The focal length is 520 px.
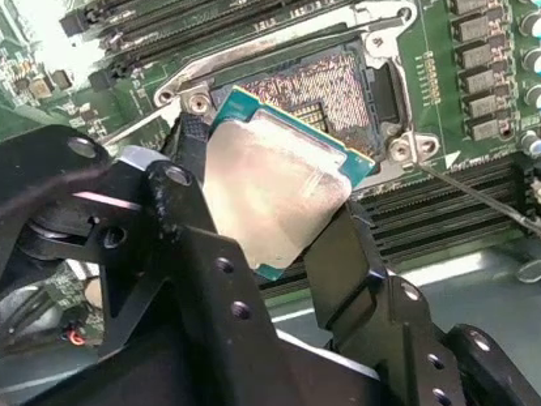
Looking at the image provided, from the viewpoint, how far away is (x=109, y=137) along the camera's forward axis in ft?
0.688

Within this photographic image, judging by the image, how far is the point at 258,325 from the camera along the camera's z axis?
7.7cm

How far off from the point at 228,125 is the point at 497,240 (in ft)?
0.551

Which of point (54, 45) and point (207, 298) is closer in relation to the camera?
point (207, 298)

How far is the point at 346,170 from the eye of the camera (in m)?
0.143

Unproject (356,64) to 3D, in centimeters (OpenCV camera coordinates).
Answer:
(3.2, -5.2, 19.9)

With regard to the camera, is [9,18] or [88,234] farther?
[9,18]

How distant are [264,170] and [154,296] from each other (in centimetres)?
5.8

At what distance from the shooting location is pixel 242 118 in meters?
0.133

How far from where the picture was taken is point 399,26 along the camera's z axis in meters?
0.194

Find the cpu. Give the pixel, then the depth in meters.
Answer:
(273, 196), 0.144 meters

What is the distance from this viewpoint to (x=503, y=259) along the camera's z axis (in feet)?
0.815

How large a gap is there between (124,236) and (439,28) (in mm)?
149

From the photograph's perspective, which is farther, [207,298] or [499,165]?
[499,165]

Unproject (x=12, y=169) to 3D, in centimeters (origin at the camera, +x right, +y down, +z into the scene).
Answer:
(-4.3, -0.6, 8.4)

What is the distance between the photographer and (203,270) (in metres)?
0.081

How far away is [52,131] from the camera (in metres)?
0.100

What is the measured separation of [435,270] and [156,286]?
191 millimetres
